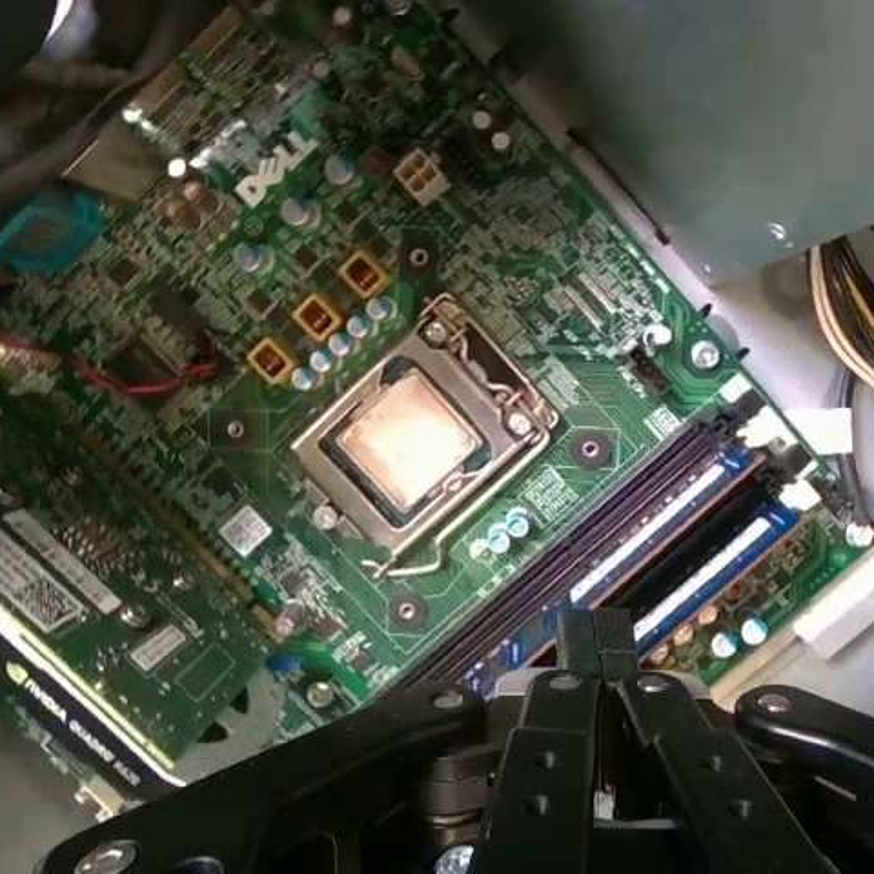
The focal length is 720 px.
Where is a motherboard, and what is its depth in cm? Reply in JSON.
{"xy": [396, 408], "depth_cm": 20.8}
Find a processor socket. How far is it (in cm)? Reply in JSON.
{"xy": [445, 419], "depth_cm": 20.8}
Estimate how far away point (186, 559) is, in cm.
20.3
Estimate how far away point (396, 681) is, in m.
0.221
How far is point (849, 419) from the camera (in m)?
0.214
